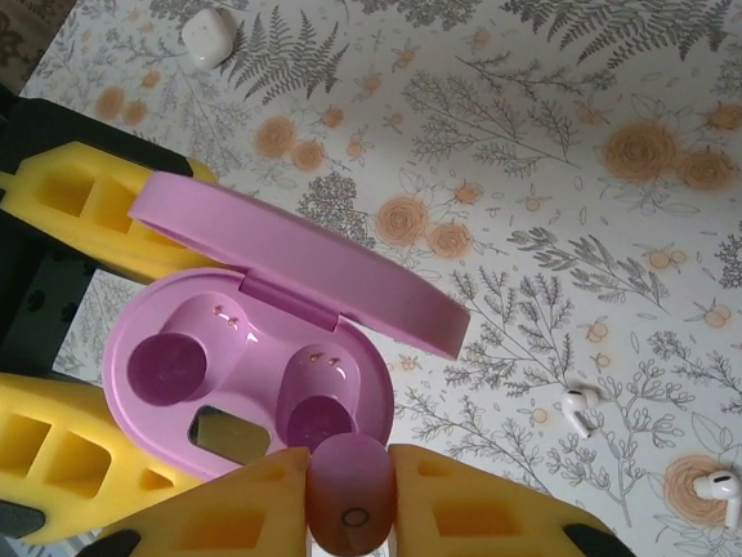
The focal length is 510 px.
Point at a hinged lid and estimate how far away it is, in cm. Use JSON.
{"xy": [302, 261], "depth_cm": 6.7}
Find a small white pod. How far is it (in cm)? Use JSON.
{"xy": [208, 32], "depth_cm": 48.4}
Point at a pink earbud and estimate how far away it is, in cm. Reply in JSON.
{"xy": [351, 499], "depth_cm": 7.8}
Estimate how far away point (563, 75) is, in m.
0.38
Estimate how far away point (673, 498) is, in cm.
30.1
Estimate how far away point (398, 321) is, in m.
0.07
